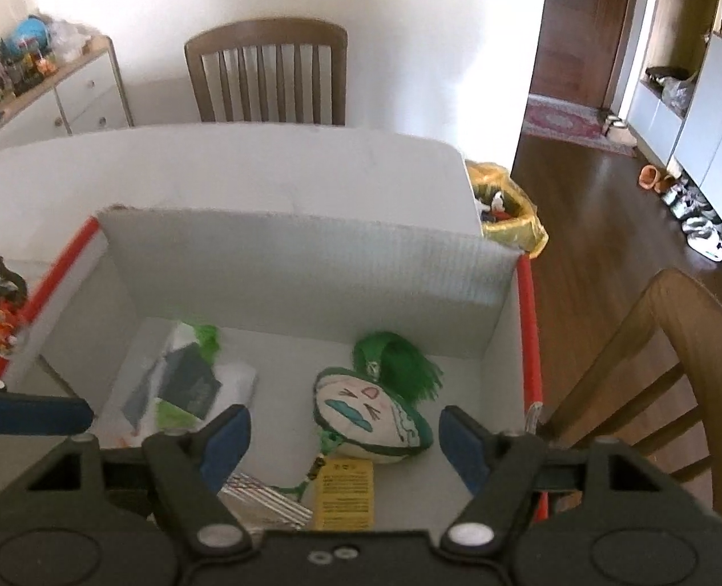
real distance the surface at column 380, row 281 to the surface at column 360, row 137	32.0 cm
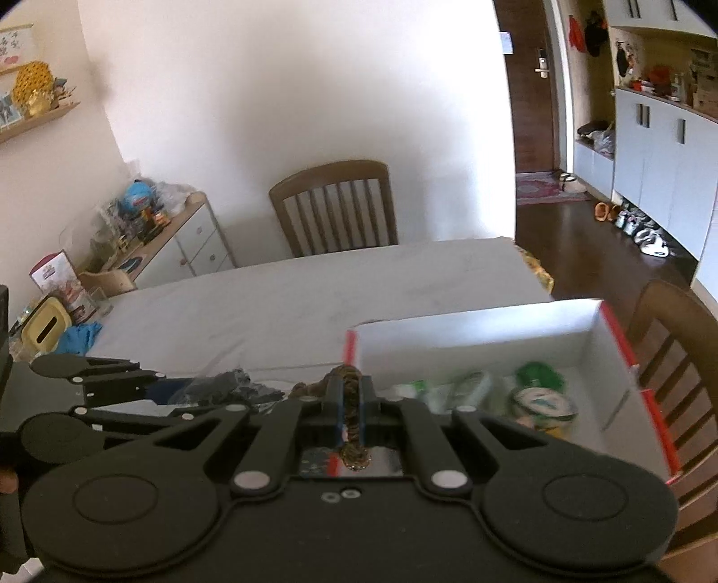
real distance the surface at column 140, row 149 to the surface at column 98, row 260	57.0 cm
